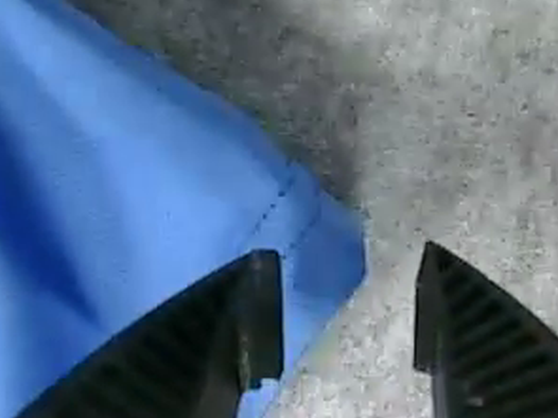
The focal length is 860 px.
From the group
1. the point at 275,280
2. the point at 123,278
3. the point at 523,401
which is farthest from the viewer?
the point at 123,278

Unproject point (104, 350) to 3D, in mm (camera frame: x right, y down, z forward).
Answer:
(-21, 17, 108)

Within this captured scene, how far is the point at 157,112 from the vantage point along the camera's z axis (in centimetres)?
13.7

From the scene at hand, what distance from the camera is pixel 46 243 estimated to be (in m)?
0.14

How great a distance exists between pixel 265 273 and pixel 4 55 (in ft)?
0.17

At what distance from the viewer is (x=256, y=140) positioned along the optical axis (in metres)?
0.14

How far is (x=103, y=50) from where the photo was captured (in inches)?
5.32

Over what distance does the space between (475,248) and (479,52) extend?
37 millimetres

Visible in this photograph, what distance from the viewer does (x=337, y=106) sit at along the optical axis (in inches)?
6.23

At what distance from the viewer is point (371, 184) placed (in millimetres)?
162

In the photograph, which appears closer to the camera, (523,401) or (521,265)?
(523,401)

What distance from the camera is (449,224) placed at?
0.16 metres

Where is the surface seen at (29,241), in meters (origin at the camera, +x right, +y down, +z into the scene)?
(-0.039, 0.005, 0.139)

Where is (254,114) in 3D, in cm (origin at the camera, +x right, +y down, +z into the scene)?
(-0.5, -1.8, 16.1)

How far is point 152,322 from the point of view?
4.46 inches

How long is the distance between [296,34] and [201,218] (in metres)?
0.04

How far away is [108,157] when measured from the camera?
0.14 metres

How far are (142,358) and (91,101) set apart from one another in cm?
4.7

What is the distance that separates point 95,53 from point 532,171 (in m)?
0.08

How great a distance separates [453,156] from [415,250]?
0.79 inches

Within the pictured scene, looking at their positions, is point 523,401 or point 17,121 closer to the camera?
point 523,401

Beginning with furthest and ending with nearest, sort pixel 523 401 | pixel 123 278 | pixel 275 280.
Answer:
1. pixel 123 278
2. pixel 275 280
3. pixel 523 401

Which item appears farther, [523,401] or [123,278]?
[123,278]
